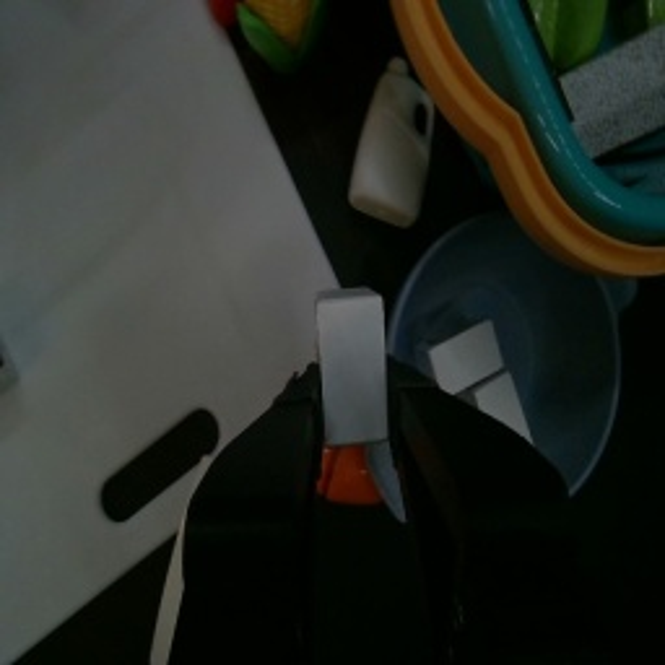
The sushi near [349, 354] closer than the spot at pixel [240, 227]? Yes
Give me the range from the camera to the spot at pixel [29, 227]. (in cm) 22.9
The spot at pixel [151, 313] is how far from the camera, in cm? 22.7
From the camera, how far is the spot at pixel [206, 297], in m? 0.228
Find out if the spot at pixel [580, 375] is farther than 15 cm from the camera Yes
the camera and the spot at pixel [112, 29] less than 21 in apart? Yes
